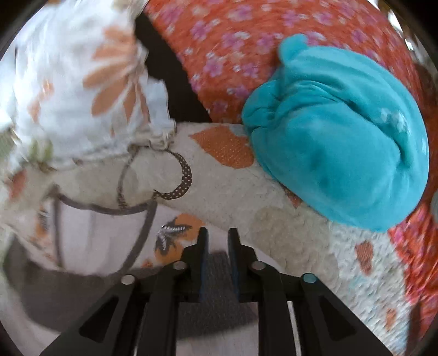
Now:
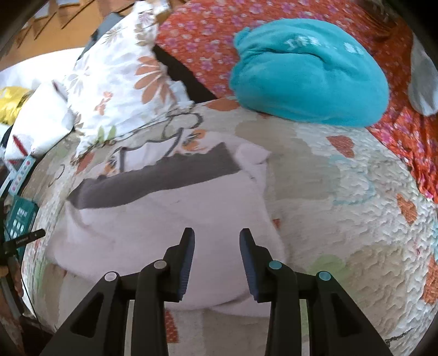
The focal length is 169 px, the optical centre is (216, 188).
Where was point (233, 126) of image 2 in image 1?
[248, 215]
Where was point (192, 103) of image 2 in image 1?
[172, 124]
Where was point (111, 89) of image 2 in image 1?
[53, 80]
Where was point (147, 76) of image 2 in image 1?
[111, 65]
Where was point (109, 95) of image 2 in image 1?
[49, 89]
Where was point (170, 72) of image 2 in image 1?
[149, 61]
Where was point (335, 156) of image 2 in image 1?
[357, 277]
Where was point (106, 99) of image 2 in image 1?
[45, 97]
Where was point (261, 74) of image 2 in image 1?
[332, 149]
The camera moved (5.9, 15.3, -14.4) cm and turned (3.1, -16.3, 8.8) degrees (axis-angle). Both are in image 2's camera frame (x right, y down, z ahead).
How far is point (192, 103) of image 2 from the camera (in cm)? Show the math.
In image 1: (172, 124)
Lens distortion: too large to triangulate
Depth by eye ~ 42.2 cm
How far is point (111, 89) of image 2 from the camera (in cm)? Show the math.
In image 1: (53, 80)
Lens distortion: too large to triangulate
Depth by eye ~ 34.1 cm
